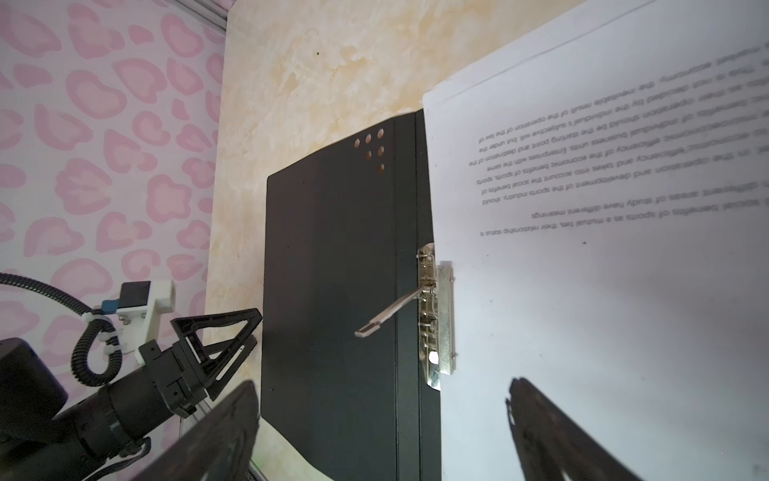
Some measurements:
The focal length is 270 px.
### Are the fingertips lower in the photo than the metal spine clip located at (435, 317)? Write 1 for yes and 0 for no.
1

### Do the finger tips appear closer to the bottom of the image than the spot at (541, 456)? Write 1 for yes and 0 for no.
0

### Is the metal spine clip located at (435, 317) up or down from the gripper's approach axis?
down

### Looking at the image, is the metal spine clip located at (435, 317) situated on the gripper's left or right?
right

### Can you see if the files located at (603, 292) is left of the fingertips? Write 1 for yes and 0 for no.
0

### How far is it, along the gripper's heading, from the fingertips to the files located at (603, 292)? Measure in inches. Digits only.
1.9

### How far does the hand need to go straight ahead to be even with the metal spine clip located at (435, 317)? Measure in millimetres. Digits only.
88

